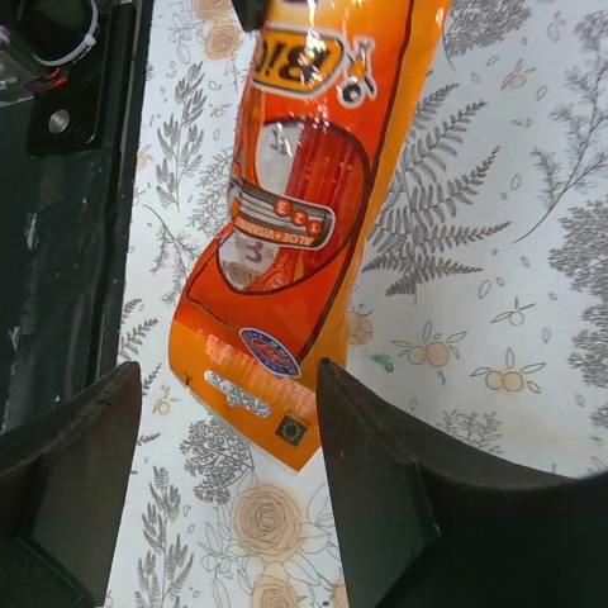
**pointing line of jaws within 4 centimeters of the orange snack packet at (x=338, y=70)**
no

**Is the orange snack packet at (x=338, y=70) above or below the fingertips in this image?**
above

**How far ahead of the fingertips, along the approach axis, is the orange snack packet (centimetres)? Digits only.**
3.8

